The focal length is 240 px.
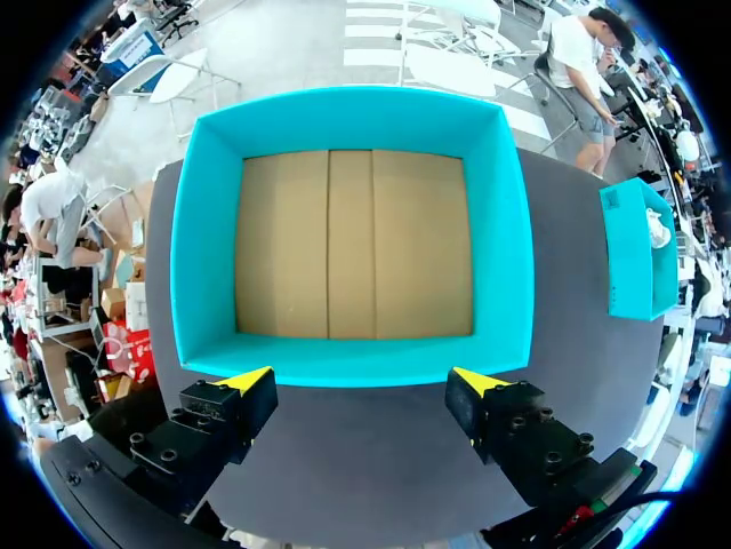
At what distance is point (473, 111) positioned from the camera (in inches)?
8.44

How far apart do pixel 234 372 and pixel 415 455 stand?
0.341 m

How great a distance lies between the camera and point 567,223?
341 millimetres

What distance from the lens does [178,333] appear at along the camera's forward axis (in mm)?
196

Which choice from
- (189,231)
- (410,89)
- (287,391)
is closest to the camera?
(410,89)

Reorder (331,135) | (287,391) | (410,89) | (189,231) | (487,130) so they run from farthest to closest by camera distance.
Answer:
(287,391) > (331,135) > (487,130) > (189,231) > (410,89)

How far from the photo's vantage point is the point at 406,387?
339 millimetres

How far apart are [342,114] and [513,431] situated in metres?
0.321

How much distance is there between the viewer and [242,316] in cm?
33.1

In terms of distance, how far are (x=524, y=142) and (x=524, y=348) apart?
151.2 centimetres

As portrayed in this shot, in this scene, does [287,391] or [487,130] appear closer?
[487,130]

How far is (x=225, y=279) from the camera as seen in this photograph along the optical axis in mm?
306

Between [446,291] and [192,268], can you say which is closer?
[192,268]

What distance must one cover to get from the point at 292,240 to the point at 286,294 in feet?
0.252

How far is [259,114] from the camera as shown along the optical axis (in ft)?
0.737

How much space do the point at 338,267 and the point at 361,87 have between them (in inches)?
9.16

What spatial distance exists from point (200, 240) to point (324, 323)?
7.90 inches

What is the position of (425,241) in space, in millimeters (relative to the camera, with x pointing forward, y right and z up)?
(333, 88, 54)

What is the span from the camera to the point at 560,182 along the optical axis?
1.116 ft

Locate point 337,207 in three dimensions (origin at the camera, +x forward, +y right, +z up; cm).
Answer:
(33.1, -3.7, 10.2)

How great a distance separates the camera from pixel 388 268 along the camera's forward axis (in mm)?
333

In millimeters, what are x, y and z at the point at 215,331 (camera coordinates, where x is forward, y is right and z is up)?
(270, -195, -67)

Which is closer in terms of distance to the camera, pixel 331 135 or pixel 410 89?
pixel 410 89
